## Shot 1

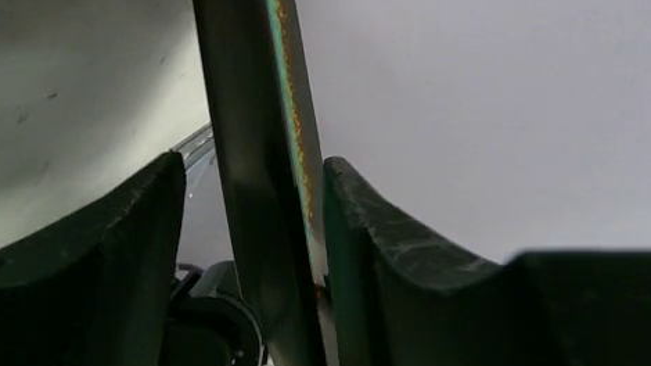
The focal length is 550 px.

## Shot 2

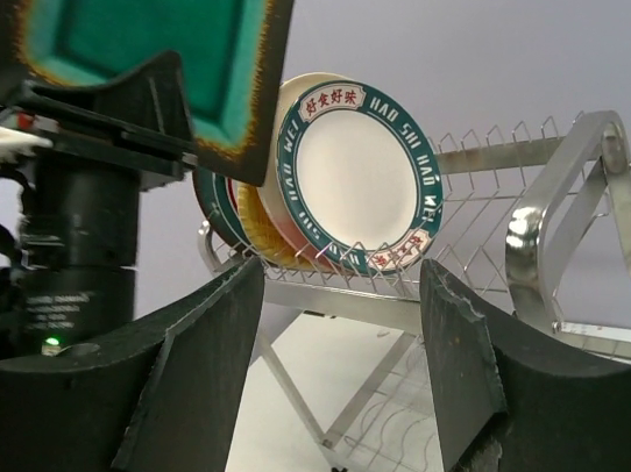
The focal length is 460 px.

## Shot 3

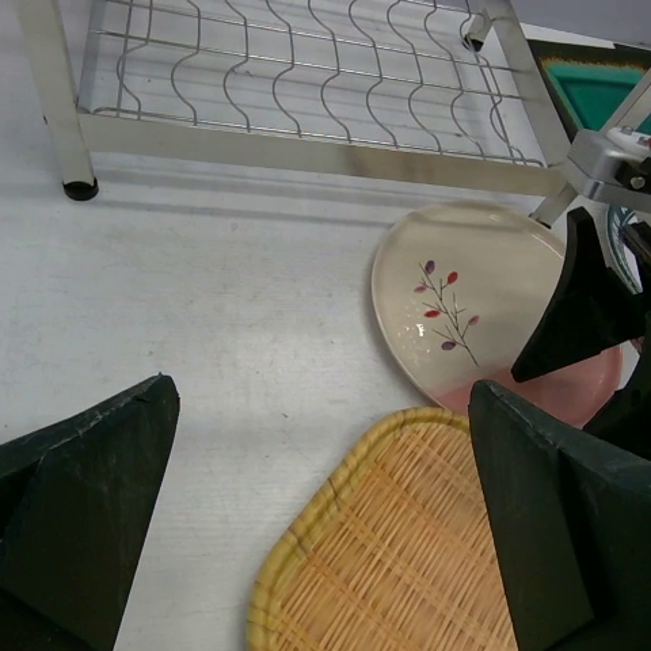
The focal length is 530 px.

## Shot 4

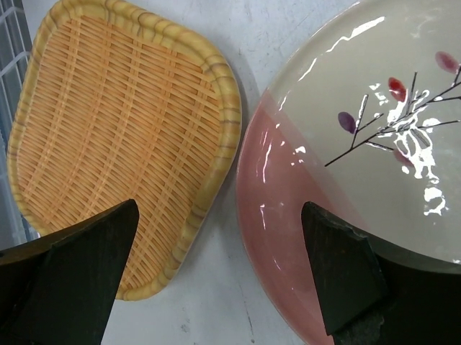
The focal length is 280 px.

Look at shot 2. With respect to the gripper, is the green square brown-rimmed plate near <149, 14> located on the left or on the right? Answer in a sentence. To reach the green square brown-rimmed plate near <149, 14>, the hand has to go left.
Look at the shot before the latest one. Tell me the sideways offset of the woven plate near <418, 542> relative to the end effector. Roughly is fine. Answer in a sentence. The TCP must translate sideways to align with the woven plate near <418, 542>, by 5 cm right.
